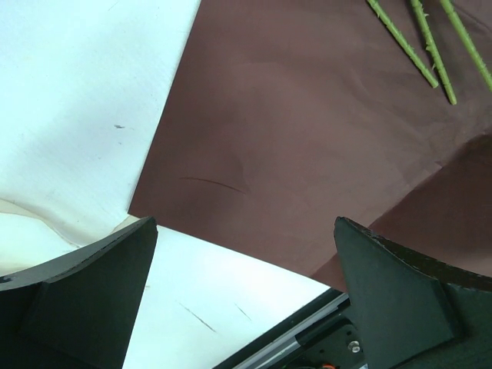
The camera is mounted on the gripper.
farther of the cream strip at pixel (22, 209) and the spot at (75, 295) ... The cream strip at pixel (22, 209)
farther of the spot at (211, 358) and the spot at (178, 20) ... The spot at (211, 358)
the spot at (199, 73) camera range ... 23.6 cm
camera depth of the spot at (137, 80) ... 23.1 cm
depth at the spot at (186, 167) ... 26.3 cm
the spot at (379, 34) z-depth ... 24.6 cm
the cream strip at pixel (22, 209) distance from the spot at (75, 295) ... 22.7 cm
